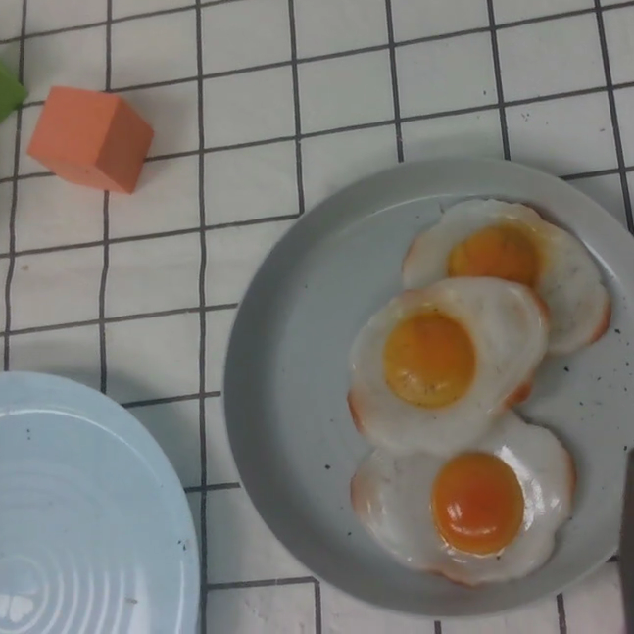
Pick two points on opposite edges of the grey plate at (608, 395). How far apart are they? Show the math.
Actual size ≈ 18.7 cm
Opposite edges: (338, 588), (561, 181)
Size in the image = √((561 − 338)² + (588 − 181)²) = 464 px
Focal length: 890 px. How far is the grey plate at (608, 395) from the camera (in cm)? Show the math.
Distance from the camera = focal length × actual size / size in the image = 890 × 18.7 / 464 = 35.9 cm
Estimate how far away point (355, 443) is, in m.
0.372
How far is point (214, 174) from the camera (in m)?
0.422
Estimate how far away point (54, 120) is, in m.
0.405
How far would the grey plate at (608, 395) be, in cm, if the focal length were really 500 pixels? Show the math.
Distance from the camera = focal length × actual size / size in the image = 500 × 18.7 / 464 = 20.2 cm
